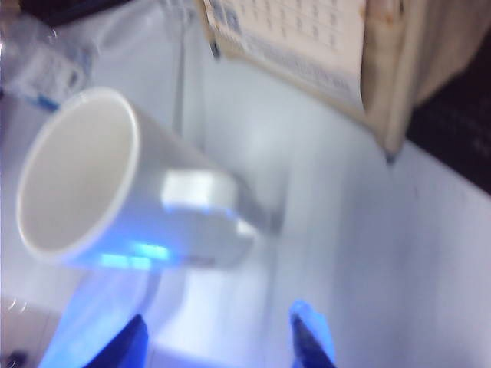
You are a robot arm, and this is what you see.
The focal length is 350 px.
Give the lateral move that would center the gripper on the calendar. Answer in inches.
1.6 inches to the right
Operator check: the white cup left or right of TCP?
left
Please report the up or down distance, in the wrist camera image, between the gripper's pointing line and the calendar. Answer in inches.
1.9 inches up
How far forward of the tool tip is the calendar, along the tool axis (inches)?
5.7 inches
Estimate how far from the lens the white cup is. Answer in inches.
8.0 inches
